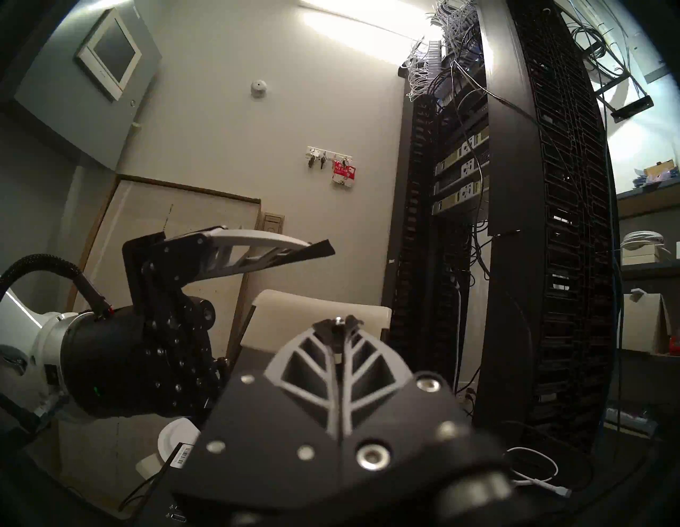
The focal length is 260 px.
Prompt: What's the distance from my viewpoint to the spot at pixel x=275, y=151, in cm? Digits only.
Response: 115.3

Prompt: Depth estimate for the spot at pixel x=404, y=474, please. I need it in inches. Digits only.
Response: 1.8

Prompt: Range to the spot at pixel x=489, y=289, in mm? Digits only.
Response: 531

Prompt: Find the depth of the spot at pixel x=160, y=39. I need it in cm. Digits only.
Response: 107.2

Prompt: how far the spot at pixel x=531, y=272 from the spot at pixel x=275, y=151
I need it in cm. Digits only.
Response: 108.7

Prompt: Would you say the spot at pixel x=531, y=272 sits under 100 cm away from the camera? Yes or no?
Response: Yes

